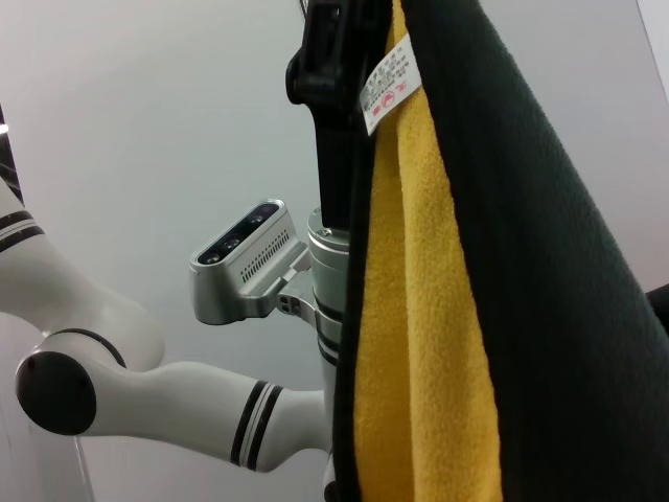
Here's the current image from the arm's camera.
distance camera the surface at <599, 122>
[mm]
658 millimeters.
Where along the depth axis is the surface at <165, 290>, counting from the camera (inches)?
28.6 inches.
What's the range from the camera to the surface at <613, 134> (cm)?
65.6 centimeters.
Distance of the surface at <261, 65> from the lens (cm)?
72.4 centimeters.
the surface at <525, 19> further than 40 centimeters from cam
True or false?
True.
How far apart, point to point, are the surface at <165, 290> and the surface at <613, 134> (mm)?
512 millimeters.
